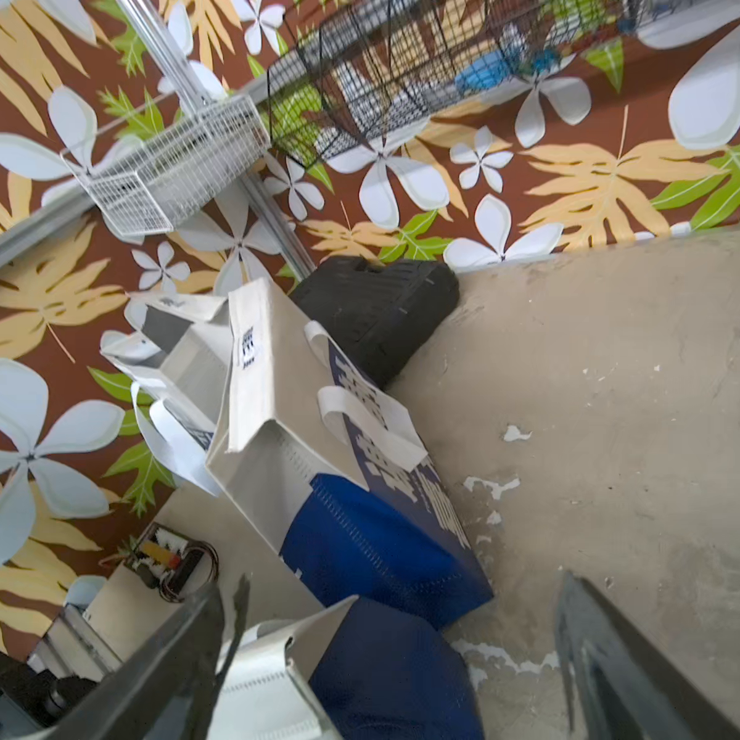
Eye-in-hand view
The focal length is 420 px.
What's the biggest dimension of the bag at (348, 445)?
Estimated 0.286 m.
